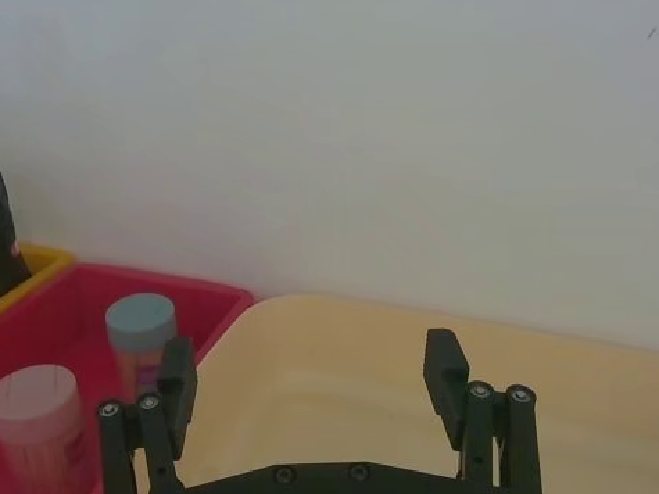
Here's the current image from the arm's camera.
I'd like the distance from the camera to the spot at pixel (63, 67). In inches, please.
17in
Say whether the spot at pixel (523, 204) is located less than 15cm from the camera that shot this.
no
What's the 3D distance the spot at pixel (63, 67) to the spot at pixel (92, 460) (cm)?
31cm
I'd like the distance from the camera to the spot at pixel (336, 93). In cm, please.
37cm
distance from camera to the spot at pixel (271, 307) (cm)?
42cm
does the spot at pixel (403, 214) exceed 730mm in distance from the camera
no
